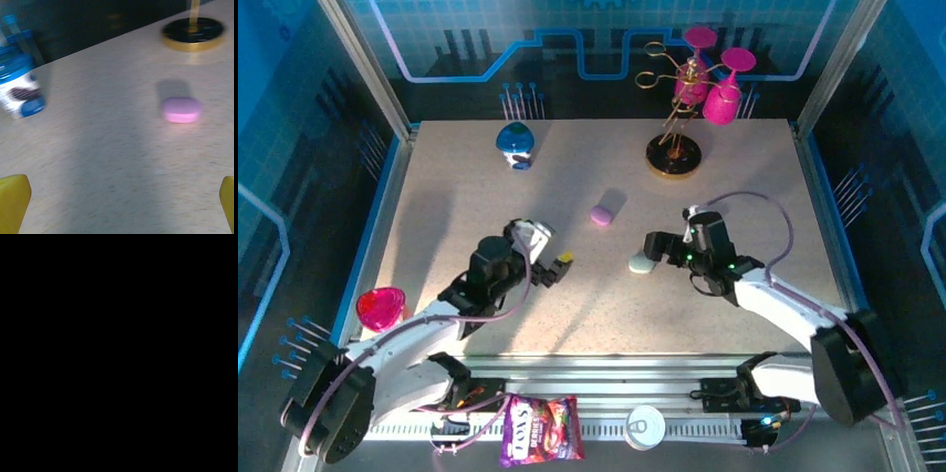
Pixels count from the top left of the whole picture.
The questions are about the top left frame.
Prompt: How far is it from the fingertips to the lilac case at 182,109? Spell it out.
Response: twenty-two centimetres

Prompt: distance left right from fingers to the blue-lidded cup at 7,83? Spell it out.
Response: left nineteen centimetres

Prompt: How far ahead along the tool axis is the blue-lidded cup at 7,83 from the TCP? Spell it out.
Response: twenty-two centimetres

